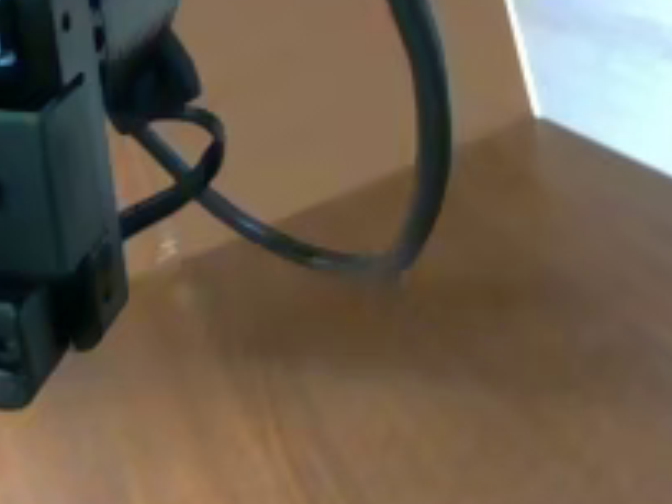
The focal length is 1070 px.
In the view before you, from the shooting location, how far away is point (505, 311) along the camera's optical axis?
85.7 cm

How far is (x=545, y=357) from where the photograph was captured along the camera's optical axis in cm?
79.2

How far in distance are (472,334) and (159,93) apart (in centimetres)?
59.8

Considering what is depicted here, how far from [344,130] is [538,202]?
0.707 feet

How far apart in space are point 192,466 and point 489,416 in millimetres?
212

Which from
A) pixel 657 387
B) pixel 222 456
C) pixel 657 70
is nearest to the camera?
pixel 657 387

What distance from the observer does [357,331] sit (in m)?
0.89

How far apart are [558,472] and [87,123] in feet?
1.89

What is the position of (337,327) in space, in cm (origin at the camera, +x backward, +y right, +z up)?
(-90.0, -0.1, -6.1)

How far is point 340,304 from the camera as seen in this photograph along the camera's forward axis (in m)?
0.93

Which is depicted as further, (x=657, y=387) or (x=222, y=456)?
(x=222, y=456)

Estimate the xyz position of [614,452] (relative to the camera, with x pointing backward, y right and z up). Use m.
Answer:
(-0.690, 0.165, -0.120)

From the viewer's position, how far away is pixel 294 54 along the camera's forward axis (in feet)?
3.47

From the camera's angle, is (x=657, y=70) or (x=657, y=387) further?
(x=657, y=70)

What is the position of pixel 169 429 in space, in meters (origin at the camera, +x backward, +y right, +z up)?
(-0.832, -0.130, -0.137)

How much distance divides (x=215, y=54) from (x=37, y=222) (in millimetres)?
899

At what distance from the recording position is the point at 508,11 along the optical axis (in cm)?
112.4

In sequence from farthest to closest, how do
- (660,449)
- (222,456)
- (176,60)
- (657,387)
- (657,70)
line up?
(657,70)
(222,456)
(657,387)
(660,449)
(176,60)

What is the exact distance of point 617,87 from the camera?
39.22 inches

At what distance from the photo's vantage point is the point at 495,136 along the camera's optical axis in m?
1.15

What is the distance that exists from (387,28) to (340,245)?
0.23 m

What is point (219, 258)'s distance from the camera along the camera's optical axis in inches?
42.26
